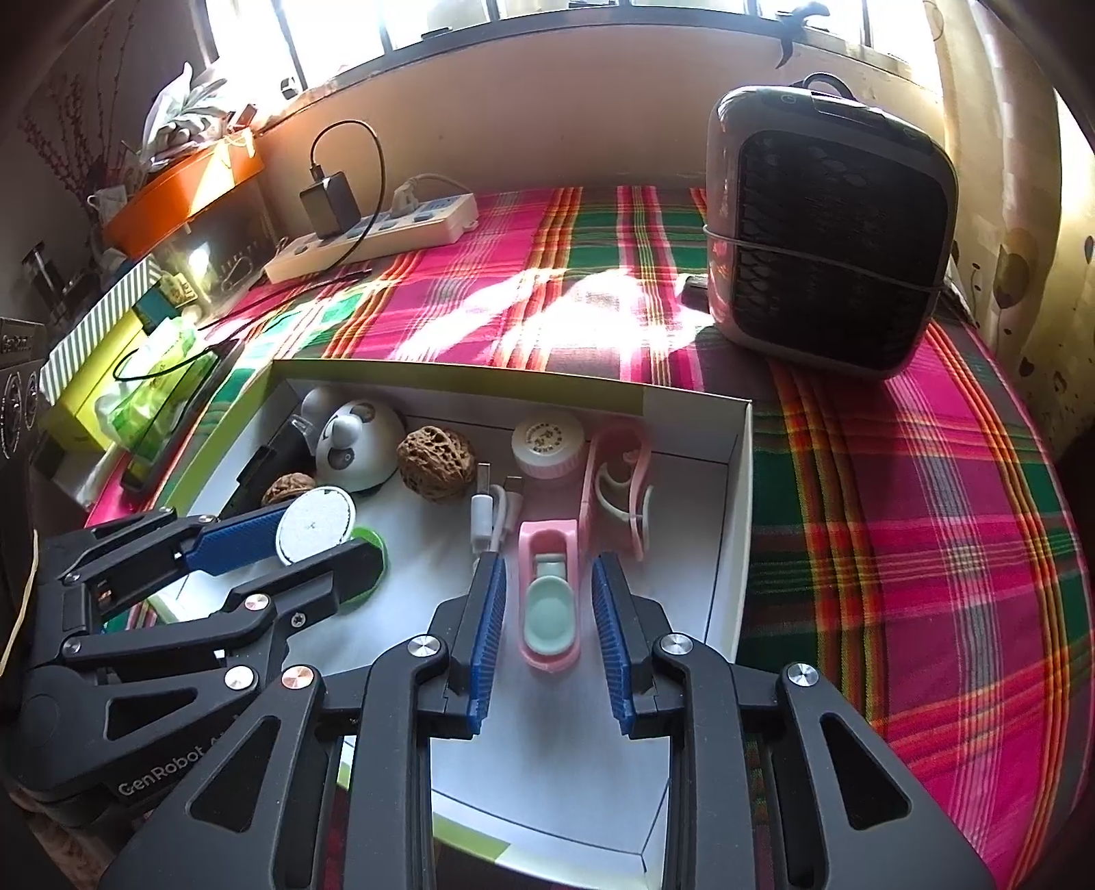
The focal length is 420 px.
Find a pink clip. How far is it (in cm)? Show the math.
Location: (549, 626)
Edges: (519, 596), (576, 596)
Span in the image = 576 − 519 = 57 px
Actual span ≈ 1.6 cm
Distance from the camera = focal length × actual span / span in the image = 420 × 1.6 / 57 = 11.8 cm
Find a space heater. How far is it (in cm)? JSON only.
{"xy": [830, 202], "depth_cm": 11.1}
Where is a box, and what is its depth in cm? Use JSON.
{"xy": [549, 795], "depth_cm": 9.5}
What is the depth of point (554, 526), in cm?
12.7
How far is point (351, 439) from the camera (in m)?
0.166
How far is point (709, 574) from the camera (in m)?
0.128
